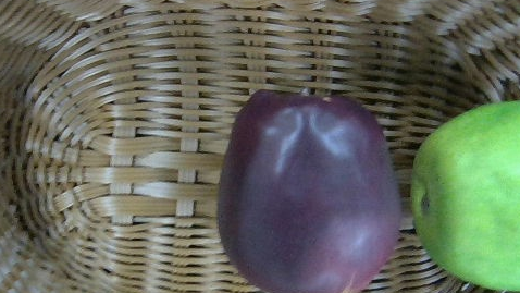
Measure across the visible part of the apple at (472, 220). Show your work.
Physical span ≈ 7.2 cm
Edges: (472, 109), (472, 282)
Apparent span = 282 - 109 = 173 px
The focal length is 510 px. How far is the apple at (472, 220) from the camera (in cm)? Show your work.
Distance from the camera = focal length · physical span / apparent span = 510 · 7.2 / 173 = 21.2 cm
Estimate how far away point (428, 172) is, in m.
0.22
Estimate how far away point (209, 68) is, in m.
0.24
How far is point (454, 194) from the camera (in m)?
0.20
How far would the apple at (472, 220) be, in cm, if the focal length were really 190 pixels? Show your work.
Distance from the camera = focal length · physical span / apparent span = 190 · 7.2 / 173 = 7.9 cm
